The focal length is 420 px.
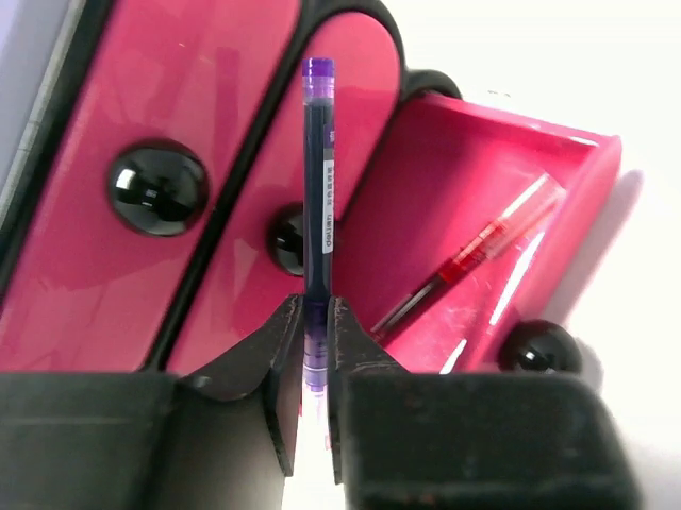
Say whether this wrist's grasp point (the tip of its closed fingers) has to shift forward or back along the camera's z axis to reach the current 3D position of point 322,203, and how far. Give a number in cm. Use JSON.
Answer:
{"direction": "back", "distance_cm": 2.3}

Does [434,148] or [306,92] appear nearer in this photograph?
[306,92]

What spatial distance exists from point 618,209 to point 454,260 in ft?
0.235

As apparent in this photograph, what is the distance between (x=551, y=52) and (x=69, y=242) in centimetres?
23.3

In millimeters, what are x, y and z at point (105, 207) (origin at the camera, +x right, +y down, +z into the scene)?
(-71, -16, 130)

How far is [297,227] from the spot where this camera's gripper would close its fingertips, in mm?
32

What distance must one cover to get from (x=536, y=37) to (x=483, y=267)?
5.00 inches

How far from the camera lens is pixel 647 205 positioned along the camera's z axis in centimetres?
16.8

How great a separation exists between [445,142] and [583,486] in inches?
8.28

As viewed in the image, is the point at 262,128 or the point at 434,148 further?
the point at 434,148

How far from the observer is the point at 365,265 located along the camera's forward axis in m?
0.246

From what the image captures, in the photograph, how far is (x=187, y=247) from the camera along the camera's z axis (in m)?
0.152

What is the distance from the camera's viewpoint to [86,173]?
124 millimetres

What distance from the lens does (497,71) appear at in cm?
23.0

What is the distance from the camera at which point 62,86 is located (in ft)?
0.375

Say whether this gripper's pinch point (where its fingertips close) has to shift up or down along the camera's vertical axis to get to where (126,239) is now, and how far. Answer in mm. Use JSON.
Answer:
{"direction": "up", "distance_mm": 23}

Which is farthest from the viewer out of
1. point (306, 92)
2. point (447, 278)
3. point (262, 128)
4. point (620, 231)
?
point (447, 278)

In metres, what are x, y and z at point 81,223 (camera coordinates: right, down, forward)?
(-0.078, -0.011, 0.128)

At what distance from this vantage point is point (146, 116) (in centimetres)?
12.8

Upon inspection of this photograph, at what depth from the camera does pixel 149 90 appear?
126 mm

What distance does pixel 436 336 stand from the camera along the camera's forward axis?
21.2cm

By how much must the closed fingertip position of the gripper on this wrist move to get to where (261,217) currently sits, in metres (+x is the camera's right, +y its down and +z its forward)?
(-0.023, -0.033, 0.016)

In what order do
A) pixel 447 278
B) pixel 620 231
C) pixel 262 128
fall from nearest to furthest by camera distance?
pixel 262 128, pixel 620 231, pixel 447 278

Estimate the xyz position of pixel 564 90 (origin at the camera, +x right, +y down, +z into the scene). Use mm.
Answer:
(113, -82, 202)

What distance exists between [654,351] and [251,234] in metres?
0.160

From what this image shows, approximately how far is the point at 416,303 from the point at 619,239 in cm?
9.3

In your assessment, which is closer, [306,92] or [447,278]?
[306,92]
